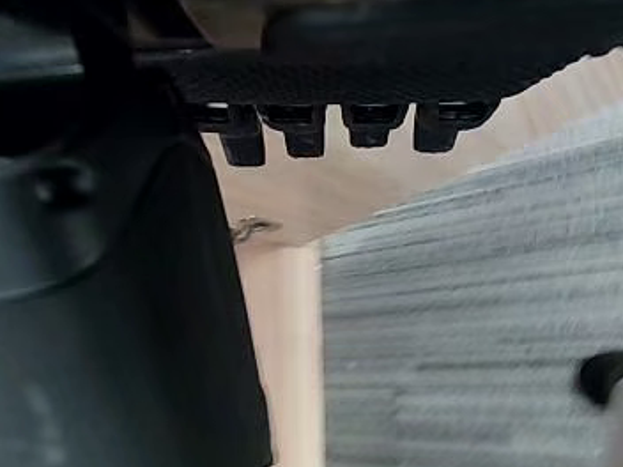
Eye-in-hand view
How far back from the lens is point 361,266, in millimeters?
Looks like 750 millimeters.
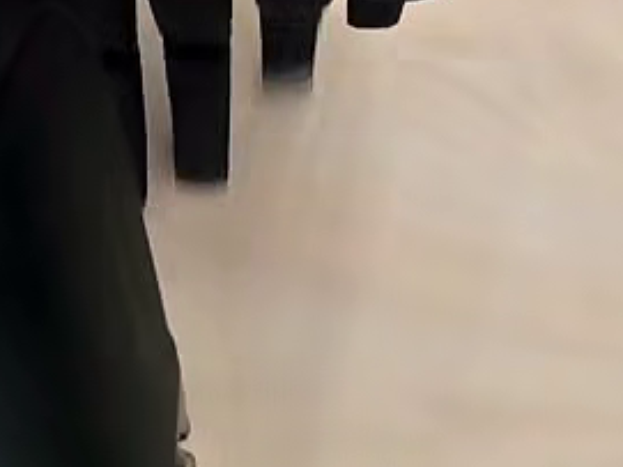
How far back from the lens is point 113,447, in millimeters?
Looks like 69 millimeters.
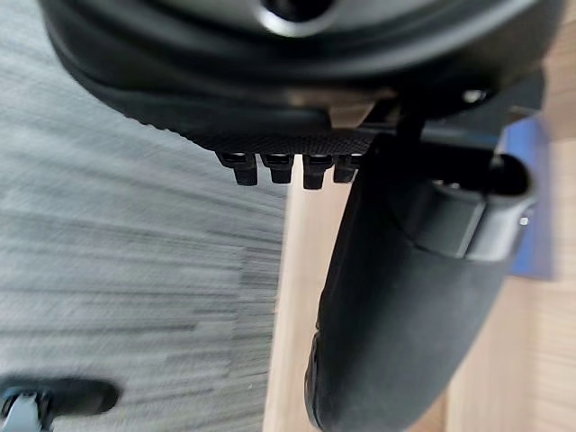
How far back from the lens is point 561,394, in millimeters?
Looks like 475 millimeters.
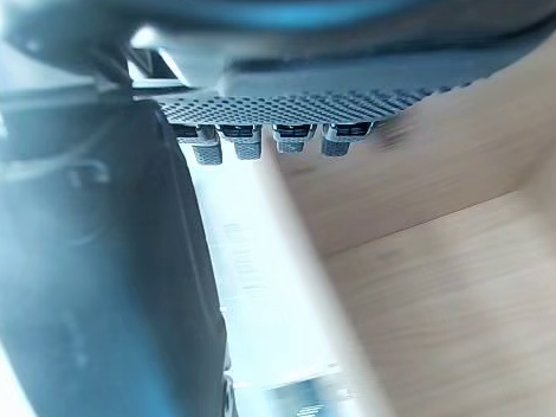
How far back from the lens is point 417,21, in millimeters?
Looks like 50 millimeters.
